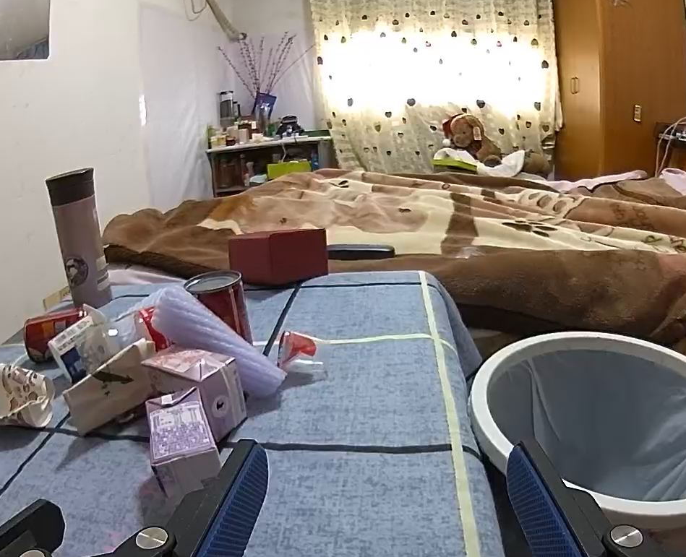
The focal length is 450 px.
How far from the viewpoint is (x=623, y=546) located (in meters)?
0.06

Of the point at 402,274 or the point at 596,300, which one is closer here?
the point at 402,274

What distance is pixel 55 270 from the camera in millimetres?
1379

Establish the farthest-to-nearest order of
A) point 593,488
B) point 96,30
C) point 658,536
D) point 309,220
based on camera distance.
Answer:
point 96,30 → point 309,220 → point 593,488 → point 658,536

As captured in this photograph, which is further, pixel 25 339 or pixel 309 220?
pixel 309 220

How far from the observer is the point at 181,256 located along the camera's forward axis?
830 mm

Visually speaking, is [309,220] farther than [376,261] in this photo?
Yes

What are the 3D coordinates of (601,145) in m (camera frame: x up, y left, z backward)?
(0.688, -1.225, -1.837)

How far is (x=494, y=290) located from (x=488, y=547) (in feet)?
1.84

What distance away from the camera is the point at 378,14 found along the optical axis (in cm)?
250.0

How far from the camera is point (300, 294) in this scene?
0.55m

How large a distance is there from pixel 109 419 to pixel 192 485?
14.4 cm

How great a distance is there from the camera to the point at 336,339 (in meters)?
0.42

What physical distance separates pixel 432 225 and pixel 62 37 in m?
1.54

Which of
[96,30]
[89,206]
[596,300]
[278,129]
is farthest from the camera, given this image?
[278,129]

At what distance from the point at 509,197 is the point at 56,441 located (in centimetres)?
144.1

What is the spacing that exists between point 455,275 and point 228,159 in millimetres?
2237

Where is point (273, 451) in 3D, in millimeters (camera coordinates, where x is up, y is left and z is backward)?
(-112, 47, -274)

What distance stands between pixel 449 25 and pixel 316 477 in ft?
9.47

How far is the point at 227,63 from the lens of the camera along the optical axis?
267.5cm

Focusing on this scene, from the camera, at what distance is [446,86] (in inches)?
102.16

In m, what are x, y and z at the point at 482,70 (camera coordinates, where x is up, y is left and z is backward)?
(1.343, -0.839, -2.509)

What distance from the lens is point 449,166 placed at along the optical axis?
2551mm
